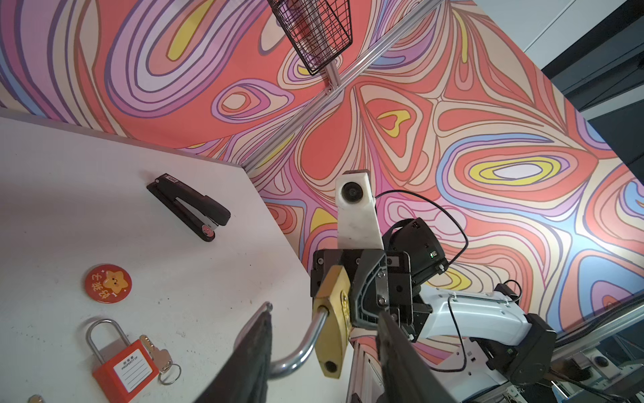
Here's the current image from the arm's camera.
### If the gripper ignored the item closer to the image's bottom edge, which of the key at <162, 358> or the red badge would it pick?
the red badge

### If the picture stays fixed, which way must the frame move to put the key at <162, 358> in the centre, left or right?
left

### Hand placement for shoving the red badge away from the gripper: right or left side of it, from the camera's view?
right

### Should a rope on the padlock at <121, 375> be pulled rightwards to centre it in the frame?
yes

